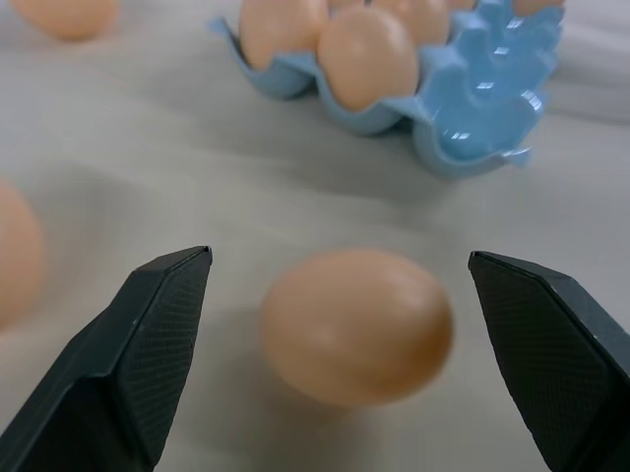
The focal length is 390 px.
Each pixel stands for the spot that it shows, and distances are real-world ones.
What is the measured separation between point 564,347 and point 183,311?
0.235ft

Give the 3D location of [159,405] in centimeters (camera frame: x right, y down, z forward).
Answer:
(-2.7, 3.0, 6.9)

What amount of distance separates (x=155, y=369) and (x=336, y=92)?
0.131 m

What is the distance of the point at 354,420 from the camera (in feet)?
0.324

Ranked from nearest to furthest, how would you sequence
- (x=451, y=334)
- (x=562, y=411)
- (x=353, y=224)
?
(x=562, y=411)
(x=451, y=334)
(x=353, y=224)

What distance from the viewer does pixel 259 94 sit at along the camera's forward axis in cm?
19.5

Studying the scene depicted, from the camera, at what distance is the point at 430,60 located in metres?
0.157

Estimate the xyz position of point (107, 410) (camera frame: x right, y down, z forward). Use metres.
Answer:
(-0.031, 0.026, 0.058)

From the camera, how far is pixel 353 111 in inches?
6.42

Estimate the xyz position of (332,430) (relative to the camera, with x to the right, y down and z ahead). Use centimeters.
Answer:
(0.5, 4.9, 9.8)

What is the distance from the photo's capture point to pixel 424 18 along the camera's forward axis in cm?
16.9

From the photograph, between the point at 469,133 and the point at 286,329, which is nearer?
the point at 286,329

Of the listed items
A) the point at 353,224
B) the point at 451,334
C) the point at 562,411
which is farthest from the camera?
the point at 353,224

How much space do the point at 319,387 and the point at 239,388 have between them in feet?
0.066

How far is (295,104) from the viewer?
0.194 meters

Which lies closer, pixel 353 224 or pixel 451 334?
pixel 451 334

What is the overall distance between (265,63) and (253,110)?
25 mm

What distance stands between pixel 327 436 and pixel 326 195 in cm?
9.3

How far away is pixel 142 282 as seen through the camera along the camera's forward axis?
0.235 feet

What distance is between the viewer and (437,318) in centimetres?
8.9

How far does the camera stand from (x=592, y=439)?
60 millimetres

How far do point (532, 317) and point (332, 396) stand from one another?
0.045 m

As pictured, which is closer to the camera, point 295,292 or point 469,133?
point 295,292
